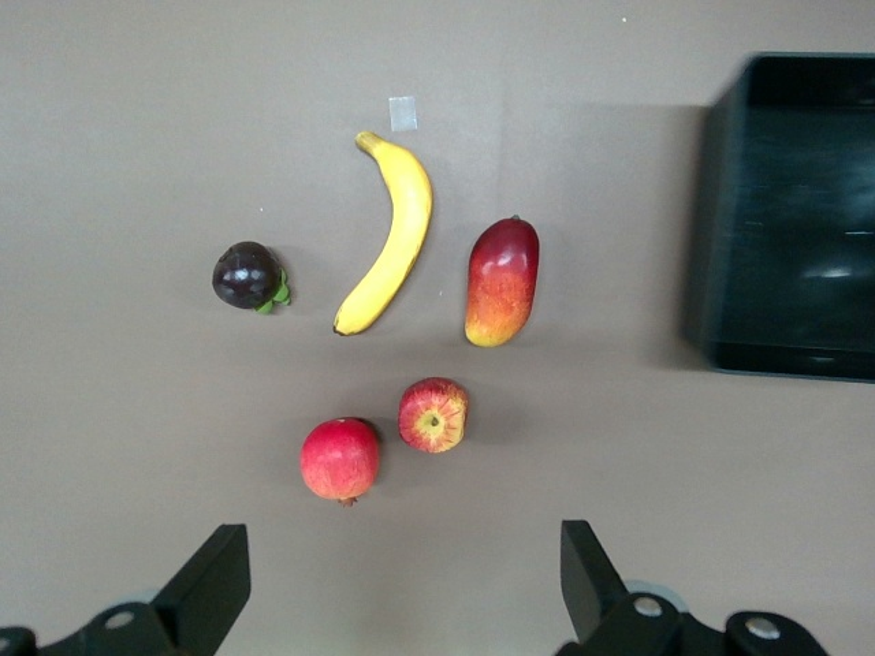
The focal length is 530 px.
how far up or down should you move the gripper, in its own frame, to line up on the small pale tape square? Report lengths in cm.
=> up: 24.2 centimeters
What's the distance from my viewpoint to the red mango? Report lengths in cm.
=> 46.1 centimeters
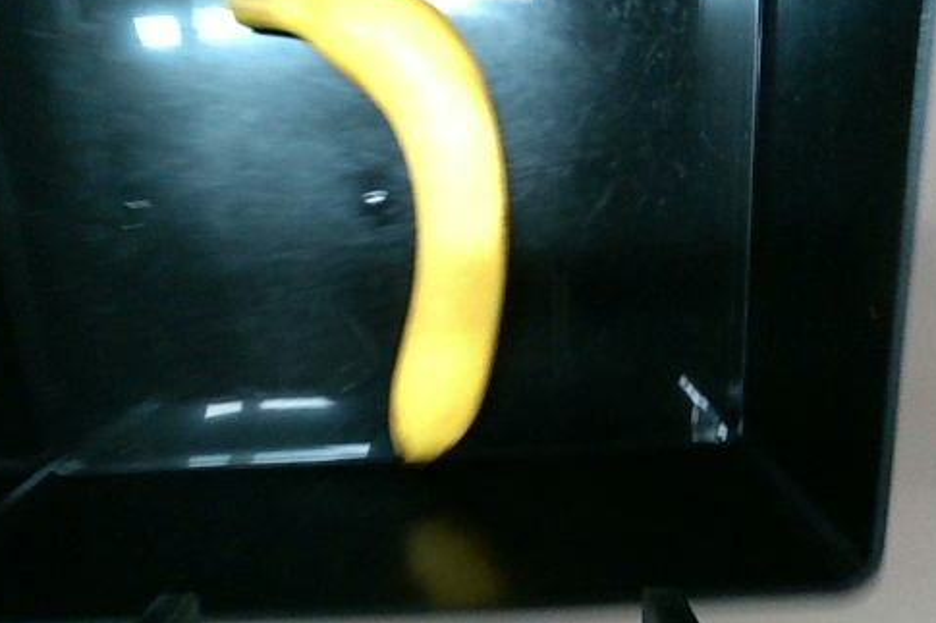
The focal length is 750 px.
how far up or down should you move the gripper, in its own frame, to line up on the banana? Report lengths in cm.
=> up: 15.2 centimeters
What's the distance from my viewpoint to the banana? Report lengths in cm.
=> 24.8 centimeters
